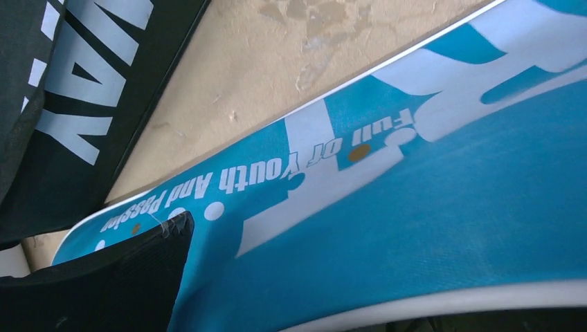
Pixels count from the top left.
- Estimate how far from the lens the spot at x=210, y=113 is. Answer in millimetres. Number only.
= 230
- What's the camera depth reading for the spot at x=134, y=223, in millimetres? Number only.
= 225
- what is distance of the spot at x=67, y=33 to the camera
Answer in millimetres. Number only.
= 166
